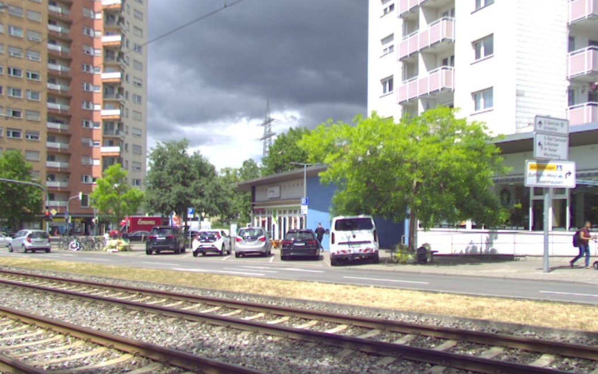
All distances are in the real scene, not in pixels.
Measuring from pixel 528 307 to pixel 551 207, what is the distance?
22.1 meters

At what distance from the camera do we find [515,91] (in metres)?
29.2

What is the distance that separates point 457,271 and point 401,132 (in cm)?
635

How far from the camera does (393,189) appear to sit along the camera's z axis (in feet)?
72.2

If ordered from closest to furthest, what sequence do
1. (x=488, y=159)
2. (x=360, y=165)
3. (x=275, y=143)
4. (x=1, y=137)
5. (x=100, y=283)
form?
(x=100, y=283) → (x=488, y=159) → (x=360, y=165) → (x=275, y=143) → (x=1, y=137)

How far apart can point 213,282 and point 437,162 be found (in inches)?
386

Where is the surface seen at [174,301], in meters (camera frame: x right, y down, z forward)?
(-2.67, 2.38, 12.09)

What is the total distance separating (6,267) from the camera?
21732 mm

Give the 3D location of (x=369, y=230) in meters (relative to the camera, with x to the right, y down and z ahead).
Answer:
(2.77, 1.66, 22.60)

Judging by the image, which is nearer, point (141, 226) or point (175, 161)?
point (175, 161)

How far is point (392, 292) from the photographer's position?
11895 millimetres

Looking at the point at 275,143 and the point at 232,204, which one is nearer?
the point at 232,204

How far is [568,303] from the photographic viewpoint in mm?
9932

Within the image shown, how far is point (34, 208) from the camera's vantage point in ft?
240

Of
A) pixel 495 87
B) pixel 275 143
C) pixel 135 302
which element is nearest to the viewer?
pixel 135 302

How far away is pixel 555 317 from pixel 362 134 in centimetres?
1286

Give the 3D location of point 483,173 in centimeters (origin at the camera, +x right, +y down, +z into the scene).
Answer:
(677, -48, 2132)

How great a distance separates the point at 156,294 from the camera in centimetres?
1326

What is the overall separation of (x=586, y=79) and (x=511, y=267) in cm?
1655

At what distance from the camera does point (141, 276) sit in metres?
16.1

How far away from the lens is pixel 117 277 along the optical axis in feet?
53.0

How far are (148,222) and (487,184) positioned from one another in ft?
204

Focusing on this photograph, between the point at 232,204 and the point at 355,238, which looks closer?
the point at 355,238
